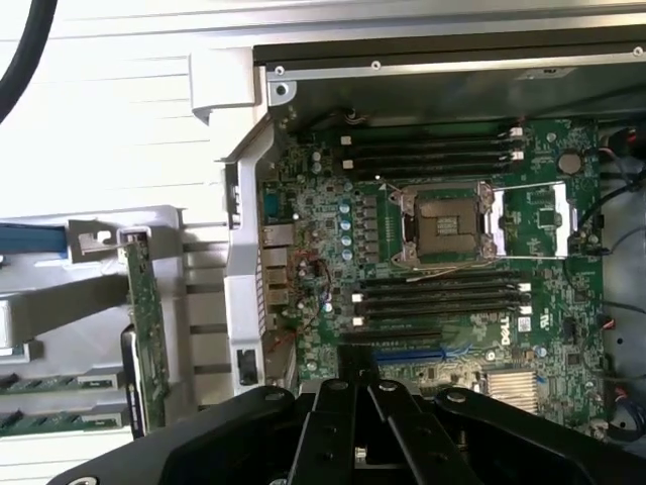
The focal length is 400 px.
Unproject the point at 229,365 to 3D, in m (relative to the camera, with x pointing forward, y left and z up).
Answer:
(0.382, 0.090, -0.114)

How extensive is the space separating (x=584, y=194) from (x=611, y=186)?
0.091 ft

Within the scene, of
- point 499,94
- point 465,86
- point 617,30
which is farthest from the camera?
point 499,94

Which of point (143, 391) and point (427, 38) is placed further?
point (143, 391)

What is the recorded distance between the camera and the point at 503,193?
35.9cm

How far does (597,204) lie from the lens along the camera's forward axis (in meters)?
0.359

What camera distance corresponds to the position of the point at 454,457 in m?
0.074

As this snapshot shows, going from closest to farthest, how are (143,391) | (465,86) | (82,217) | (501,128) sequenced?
(465,86), (143,391), (501,128), (82,217)

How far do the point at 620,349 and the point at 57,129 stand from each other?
0.573 meters

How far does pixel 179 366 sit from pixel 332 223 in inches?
7.87

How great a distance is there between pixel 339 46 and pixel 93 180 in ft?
0.938

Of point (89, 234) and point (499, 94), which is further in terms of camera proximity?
point (89, 234)

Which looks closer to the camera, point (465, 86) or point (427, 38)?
point (427, 38)

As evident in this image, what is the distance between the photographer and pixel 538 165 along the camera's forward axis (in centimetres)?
36.0

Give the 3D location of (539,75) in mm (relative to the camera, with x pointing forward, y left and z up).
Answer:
(246, -135, 107)

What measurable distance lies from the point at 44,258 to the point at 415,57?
365 millimetres

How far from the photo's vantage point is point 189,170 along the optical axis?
375 mm

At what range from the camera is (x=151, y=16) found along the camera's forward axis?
0.370 m

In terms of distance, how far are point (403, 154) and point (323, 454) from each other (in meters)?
0.315

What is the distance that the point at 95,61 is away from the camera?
371 millimetres

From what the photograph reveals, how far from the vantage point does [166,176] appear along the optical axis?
375 millimetres

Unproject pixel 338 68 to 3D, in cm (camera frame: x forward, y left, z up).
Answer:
(20.7, -0.8, 9.3)

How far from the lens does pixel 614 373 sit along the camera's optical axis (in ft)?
1.211
